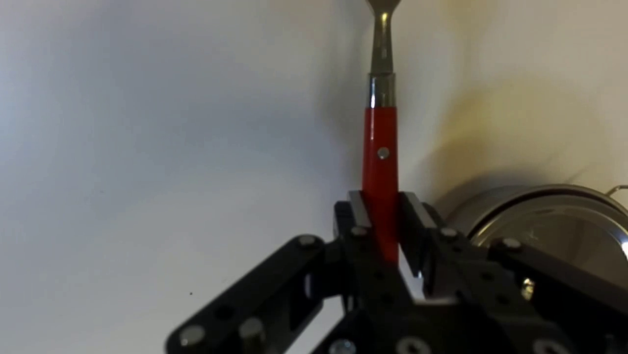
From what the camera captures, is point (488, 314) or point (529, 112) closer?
point (488, 314)

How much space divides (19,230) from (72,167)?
46 mm

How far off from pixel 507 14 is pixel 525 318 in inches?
6.95

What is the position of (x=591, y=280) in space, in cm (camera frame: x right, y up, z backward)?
(8.1, -3.0, -10.5)

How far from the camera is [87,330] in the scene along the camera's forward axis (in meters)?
0.21

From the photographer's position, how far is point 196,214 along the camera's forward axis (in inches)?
7.92

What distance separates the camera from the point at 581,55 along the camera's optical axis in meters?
0.20

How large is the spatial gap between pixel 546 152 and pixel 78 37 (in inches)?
10.34

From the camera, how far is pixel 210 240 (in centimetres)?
20.4

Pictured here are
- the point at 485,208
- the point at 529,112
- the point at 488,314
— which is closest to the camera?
the point at 488,314

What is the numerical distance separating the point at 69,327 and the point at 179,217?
0.297 ft

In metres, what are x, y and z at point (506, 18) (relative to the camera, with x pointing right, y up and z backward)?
(0.105, 0.087, -0.197)

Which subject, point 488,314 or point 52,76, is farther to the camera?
point 52,76

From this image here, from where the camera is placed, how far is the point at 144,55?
0.617ft

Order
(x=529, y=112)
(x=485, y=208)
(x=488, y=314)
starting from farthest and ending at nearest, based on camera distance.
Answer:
(x=529, y=112), (x=485, y=208), (x=488, y=314)

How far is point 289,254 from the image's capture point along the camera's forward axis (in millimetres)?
113

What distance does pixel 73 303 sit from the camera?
20.4cm

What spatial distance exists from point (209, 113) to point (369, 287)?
5.45 inches

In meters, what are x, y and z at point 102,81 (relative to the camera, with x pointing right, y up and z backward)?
(-0.111, 0.050, -0.188)

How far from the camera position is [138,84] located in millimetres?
190

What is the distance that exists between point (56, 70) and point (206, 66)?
76 mm

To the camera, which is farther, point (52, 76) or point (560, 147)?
point (560, 147)

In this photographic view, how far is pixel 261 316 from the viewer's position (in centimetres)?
8.8
